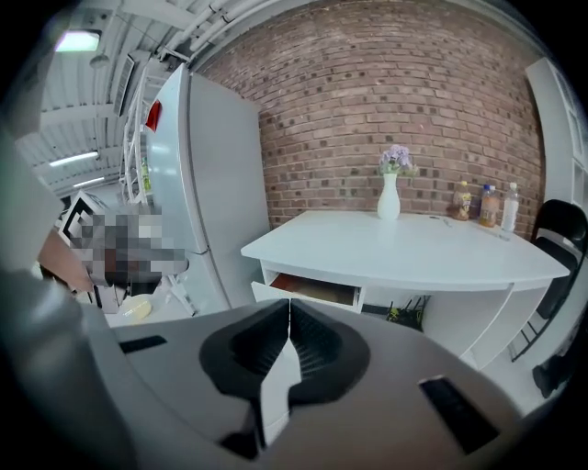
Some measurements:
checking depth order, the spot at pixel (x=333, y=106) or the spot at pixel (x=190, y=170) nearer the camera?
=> the spot at pixel (x=190, y=170)
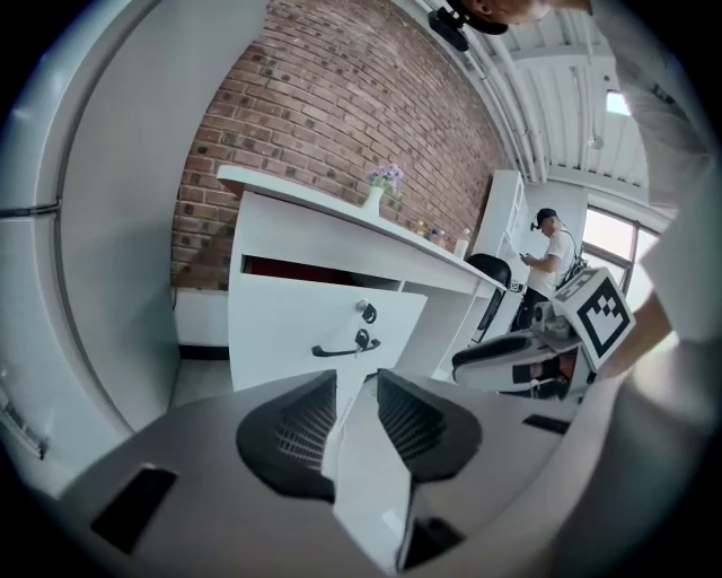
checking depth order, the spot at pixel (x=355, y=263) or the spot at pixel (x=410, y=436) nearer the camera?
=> the spot at pixel (x=410, y=436)
